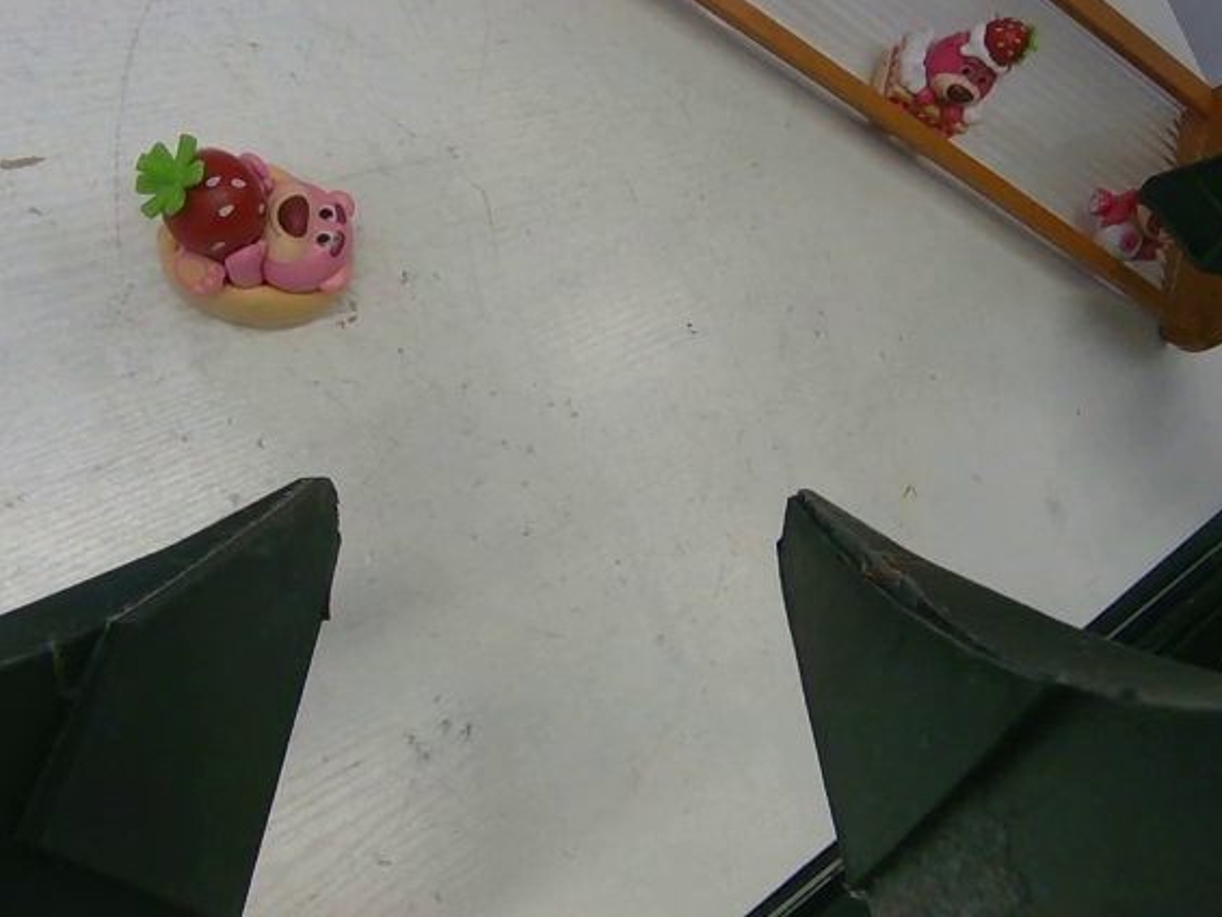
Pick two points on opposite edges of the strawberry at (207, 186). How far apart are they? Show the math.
True span ~ 2.8 cm
Edge pixels: (170, 230), (235, 156)
Apparent span = sqrt((235 - 170)**2 + (230 - 156)**2) = 98 px
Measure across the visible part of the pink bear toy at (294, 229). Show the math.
True span ~ 3.5 cm
Edge pixels: (284, 291), (302, 182)
Apparent span = sqrt((302 - 284)**2 + (291 - 182)**2) = 110 px
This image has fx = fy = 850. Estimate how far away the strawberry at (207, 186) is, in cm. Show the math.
Depth = focal length * true span / apparent span = 850 * 2.8 / 98 = 24.3 cm
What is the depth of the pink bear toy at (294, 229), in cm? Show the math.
Depth = focal length * true span / apparent span = 850 * 3.5 / 110 = 27.0 cm
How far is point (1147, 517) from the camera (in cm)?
46.1
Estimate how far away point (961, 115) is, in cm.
41.5
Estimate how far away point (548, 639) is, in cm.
30.8
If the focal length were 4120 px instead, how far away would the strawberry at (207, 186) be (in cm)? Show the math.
Depth = focal length * true span / apparent span = 4120 * 2.8 / 98 = 117.7 cm
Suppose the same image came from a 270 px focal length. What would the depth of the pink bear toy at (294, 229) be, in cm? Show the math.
Depth = focal length * true span / apparent span = 270 * 3.5 / 110 = 8.6 cm
